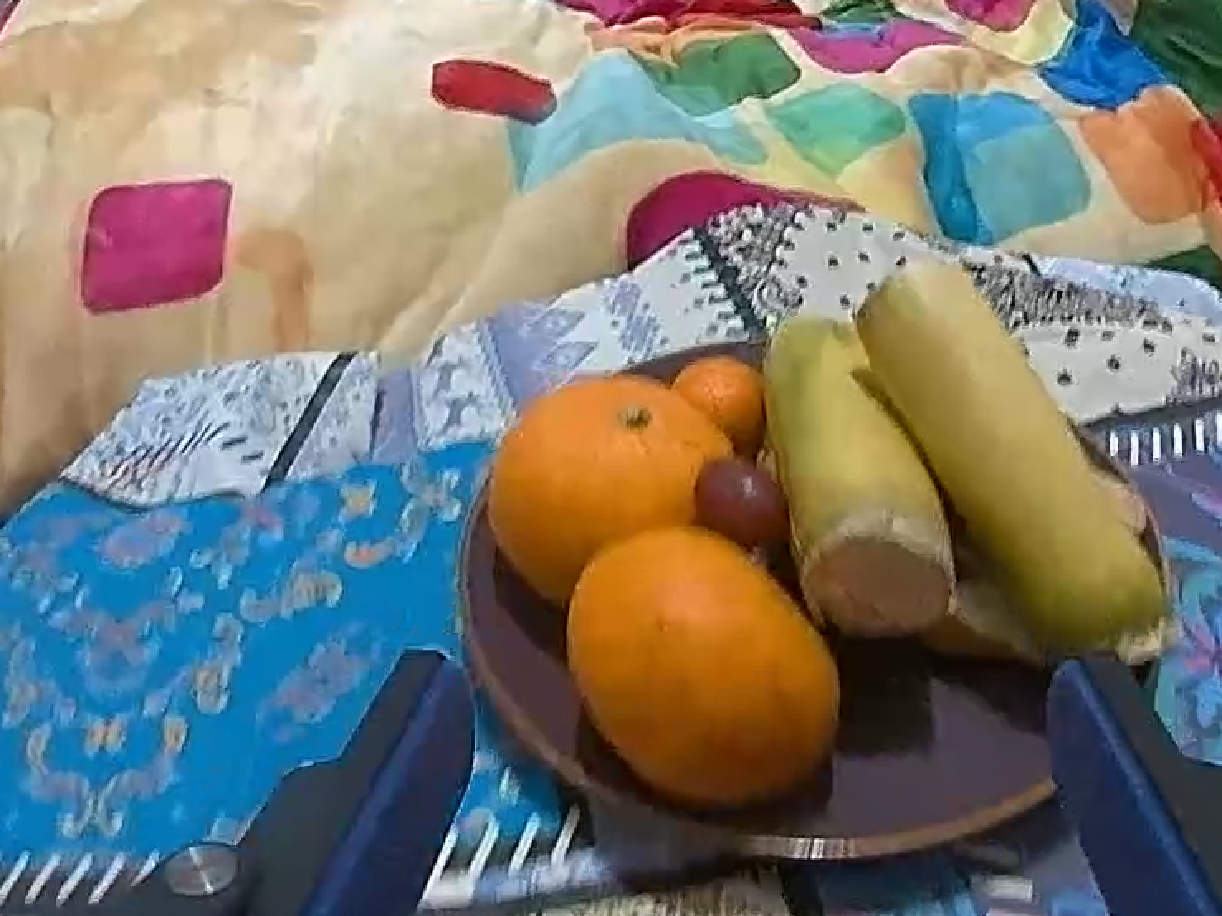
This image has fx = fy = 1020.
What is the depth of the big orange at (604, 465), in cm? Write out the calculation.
Physical size ≈ 6.0 cm
Edges: (494, 537), (693, 409)
Size in the image = √((693 - 494)² + (537 - 409)²) = 237 px
Depth = focal length · physical size / size in the image = 1020 · 6.0 / 237 = 25.8 cm
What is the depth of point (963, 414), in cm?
24.3
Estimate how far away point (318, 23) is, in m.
0.694
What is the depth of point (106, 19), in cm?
56.2
